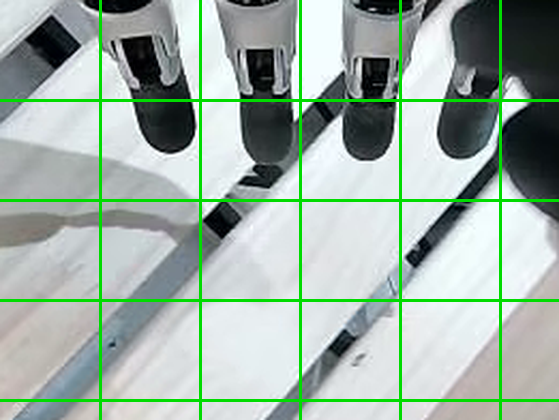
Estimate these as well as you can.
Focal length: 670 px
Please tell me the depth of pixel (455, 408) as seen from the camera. 268 mm
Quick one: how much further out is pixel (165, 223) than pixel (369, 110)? 43 mm
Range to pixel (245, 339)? 225 mm
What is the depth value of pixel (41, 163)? 195 mm
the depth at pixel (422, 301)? 252 mm
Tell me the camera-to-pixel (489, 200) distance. 261 mm
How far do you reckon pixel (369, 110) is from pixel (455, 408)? 156 mm
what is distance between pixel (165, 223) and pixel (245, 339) 48 mm
